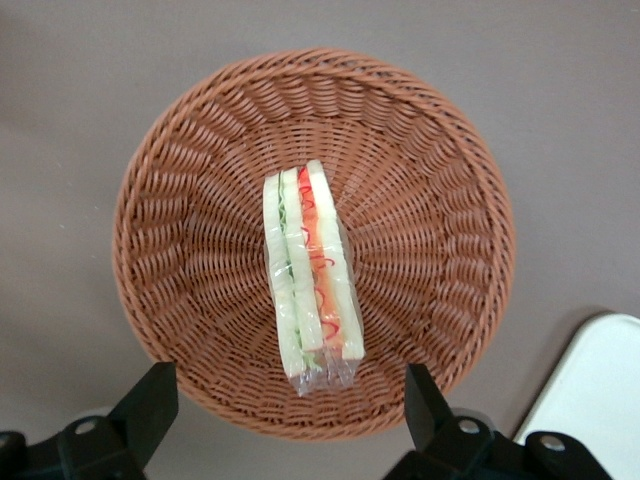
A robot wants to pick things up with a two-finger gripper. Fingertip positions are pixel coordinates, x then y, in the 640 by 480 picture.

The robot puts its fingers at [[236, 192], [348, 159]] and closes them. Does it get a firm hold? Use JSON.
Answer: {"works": false, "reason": "off_balance"}

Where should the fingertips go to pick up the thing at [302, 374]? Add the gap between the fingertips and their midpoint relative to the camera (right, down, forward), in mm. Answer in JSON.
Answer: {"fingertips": [[252, 277], [363, 255]], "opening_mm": 73, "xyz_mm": [-10, 14, 248]}

